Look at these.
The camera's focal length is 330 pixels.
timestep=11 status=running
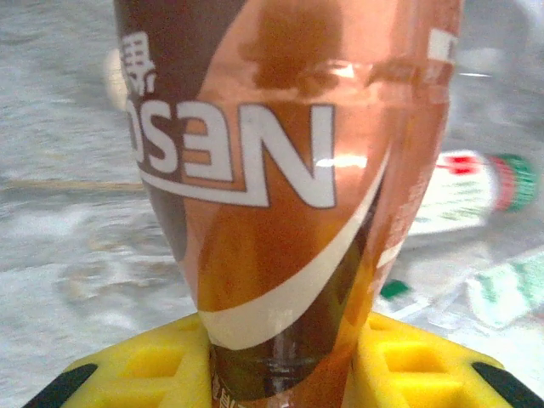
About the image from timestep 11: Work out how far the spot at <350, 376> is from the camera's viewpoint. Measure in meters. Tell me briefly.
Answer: 0.07 metres, roughly.
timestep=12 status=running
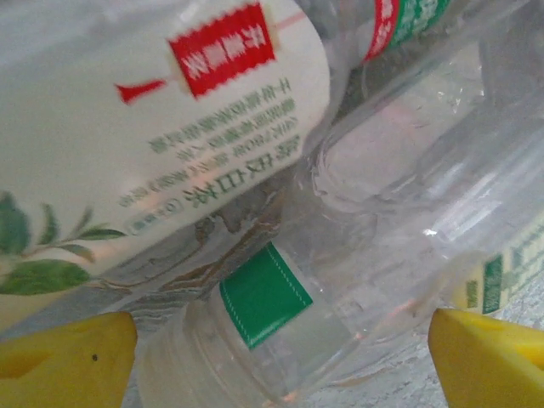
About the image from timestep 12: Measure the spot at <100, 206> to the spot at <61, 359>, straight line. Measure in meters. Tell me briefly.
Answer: It's about 0.03 metres.
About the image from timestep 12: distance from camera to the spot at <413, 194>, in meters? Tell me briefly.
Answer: The depth is 0.14 metres.
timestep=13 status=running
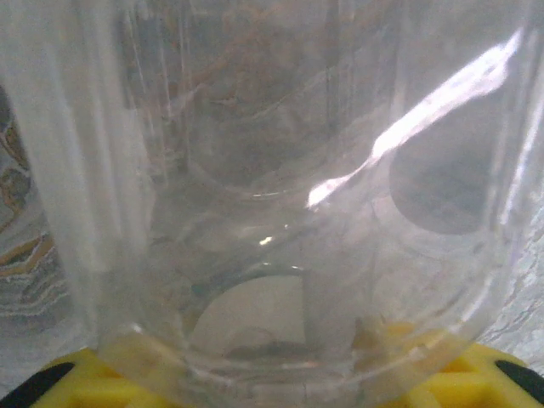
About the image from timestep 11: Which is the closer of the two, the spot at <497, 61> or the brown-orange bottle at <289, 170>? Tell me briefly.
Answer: The brown-orange bottle at <289, 170>, it seems.
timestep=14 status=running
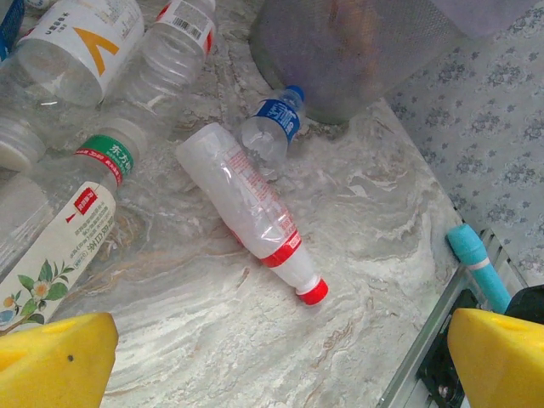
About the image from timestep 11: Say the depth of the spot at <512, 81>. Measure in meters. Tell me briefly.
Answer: 0.28 metres or so.
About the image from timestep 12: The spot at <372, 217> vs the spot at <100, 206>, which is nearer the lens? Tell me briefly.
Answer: The spot at <100, 206> is closer.
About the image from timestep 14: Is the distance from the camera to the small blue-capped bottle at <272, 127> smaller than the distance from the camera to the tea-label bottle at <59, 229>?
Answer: no
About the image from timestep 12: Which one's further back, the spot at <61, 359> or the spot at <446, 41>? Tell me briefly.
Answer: The spot at <446, 41>.
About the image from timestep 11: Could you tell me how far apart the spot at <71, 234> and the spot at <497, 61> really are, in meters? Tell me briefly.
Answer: Straight line: 0.29 metres.
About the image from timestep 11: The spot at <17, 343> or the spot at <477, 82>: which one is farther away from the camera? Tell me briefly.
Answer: My answer is the spot at <477, 82>.
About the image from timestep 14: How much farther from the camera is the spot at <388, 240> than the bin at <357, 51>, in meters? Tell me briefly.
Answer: That's about 0.11 metres.
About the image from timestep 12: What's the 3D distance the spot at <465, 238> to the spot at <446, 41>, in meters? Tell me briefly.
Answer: 0.08 metres or so.
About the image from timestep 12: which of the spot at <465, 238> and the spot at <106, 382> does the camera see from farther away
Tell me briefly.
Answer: I'd go with the spot at <465, 238>.
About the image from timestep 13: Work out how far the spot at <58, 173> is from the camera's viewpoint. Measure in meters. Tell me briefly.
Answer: Around 0.08 metres.
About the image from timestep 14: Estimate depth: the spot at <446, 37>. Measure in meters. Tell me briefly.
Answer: Approximately 0.35 metres.
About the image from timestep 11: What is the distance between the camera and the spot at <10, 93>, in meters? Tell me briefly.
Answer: Estimated at 0.18 metres.
